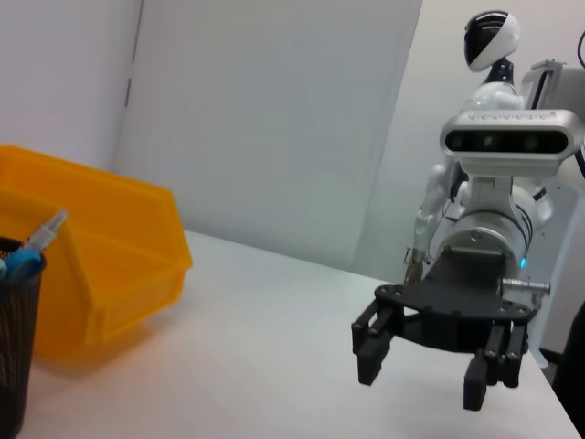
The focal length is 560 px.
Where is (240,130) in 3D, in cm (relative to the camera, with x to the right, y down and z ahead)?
(-6.9, -13.8, 83.8)

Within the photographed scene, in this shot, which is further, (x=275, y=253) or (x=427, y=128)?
(x=427, y=128)

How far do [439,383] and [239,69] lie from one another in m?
0.526

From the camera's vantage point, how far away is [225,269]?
70.4 cm

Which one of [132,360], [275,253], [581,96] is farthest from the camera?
[581,96]

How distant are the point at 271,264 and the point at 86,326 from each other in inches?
15.62

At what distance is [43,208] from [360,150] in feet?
1.701

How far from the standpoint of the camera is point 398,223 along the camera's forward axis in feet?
8.393

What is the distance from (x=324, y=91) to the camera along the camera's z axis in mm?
804

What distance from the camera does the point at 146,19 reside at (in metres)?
0.834

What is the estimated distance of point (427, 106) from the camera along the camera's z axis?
2458 mm

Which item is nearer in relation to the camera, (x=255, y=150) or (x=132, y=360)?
(x=132, y=360)

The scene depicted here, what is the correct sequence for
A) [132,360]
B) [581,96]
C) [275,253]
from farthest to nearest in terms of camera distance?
[581,96]
[275,253]
[132,360]

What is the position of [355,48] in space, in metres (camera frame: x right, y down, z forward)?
(0.096, -0.244, 0.784)

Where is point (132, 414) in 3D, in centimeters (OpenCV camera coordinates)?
(-10.2, 12.8, 37.1)

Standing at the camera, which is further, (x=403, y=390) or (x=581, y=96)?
(x=581, y=96)

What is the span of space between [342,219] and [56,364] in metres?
0.502

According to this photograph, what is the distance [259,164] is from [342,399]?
462 mm

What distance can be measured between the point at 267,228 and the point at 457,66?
73.17 inches

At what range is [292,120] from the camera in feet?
2.690

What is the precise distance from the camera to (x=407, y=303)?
36.4cm

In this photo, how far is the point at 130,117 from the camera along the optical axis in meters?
0.867

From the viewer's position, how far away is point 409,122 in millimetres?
2485
